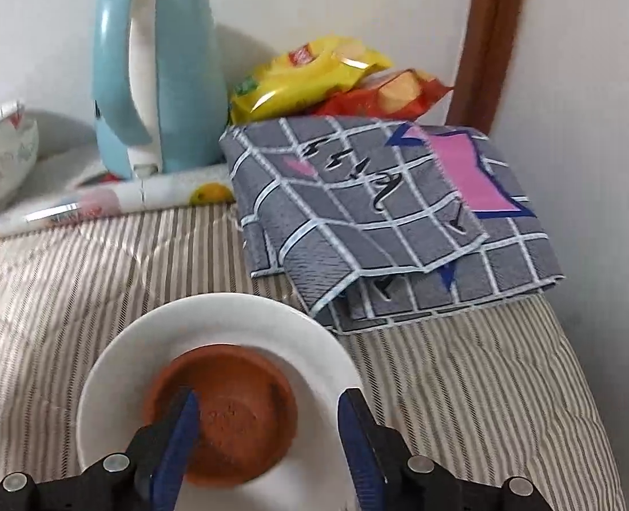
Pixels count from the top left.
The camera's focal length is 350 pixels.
### Please report how much more distance separates the camera from pixel 377,383 than from pixel 330,496. In millimetres, please. Number only.
93

### Distance of the small clay bowl near 225,420 from the lens, in millimetres? Number only.
141

### Looking at this photo, what's the depth of the folded checked cloth near 387,226, in millimetres? Number only.
256

### Using depth, how far is the small clay bowl near 225,420 from the folded checked cloth near 387,226, in millimetres? Number only.
176

### Given pixel 97,418 and pixel 454,168, return the one farther from the camera.
pixel 454,168

